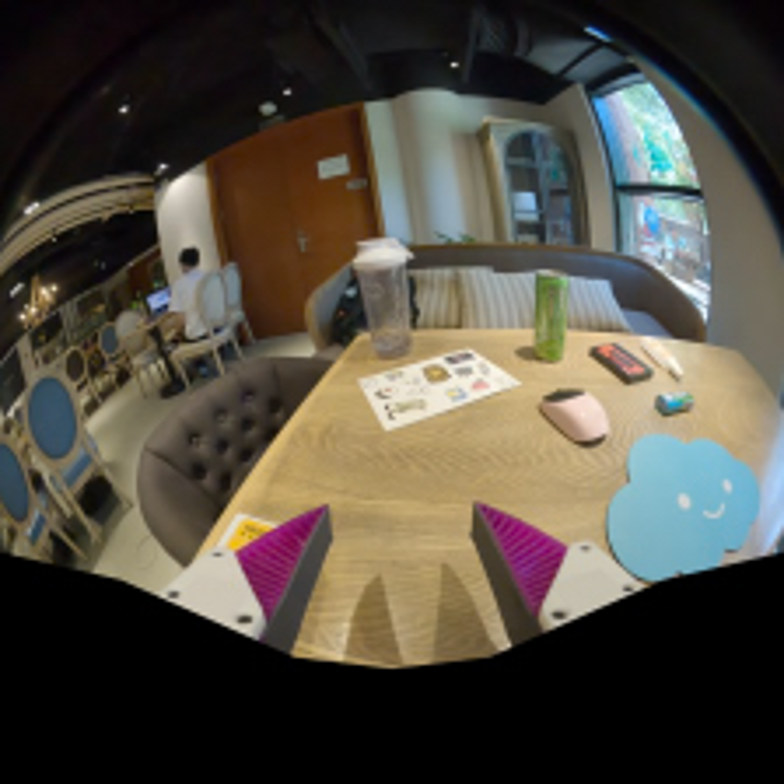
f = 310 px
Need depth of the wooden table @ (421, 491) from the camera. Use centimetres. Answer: Approximately 29.3 cm.
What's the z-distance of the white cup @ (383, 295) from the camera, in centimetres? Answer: Roughly 50.4 cm from the viewpoint.
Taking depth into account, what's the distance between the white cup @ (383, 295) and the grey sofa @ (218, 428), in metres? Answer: They're about 0.490 m apart.
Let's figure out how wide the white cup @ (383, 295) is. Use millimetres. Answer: Close to 79 mm.
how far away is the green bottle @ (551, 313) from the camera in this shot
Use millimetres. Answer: The camera is 438 mm from the green bottle @ (551, 313).
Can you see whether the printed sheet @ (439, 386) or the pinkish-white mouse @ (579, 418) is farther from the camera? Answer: Looks like the printed sheet.
